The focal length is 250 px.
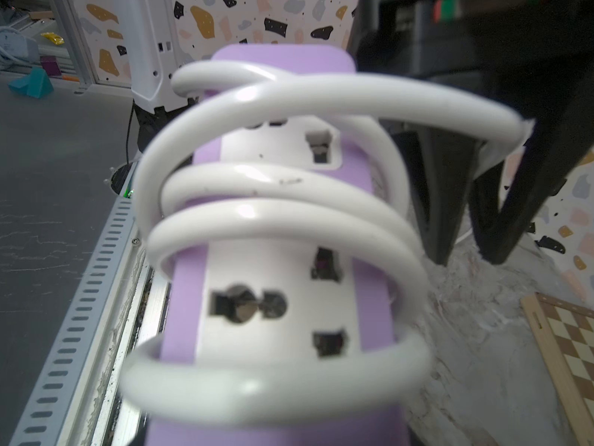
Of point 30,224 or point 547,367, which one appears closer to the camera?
point 30,224

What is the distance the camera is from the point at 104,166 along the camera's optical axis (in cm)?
42.5

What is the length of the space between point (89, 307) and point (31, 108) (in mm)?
461

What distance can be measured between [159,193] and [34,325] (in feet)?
1.187

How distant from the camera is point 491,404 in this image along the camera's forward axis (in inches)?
13.94

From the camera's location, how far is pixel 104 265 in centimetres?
32.6

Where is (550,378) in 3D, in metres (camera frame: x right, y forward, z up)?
(0.366, 0.399, -0.211)

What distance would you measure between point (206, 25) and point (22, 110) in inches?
16.18

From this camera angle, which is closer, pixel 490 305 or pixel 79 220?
pixel 79 220

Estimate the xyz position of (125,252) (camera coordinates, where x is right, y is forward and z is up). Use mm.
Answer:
(-250, 344, -40)

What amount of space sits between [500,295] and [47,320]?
68.3cm

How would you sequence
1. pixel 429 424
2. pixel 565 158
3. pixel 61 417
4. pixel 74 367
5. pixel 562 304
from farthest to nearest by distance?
pixel 562 304 > pixel 429 424 > pixel 74 367 > pixel 61 417 > pixel 565 158

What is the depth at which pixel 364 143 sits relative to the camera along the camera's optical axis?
0.063 metres

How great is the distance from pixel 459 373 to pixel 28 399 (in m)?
0.515

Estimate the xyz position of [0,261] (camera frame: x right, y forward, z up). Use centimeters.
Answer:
(-38.5, 29.3, -4.7)

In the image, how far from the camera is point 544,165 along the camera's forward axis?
0.331 feet

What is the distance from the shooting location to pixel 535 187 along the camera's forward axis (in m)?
0.106

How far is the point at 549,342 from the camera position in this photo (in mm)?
413

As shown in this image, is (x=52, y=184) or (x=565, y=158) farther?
(x=52, y=184)

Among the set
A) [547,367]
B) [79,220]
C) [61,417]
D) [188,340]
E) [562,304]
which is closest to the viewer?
[188,340]

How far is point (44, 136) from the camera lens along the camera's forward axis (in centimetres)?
43.1

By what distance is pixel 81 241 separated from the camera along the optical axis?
0.337m

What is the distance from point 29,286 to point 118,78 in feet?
1.689
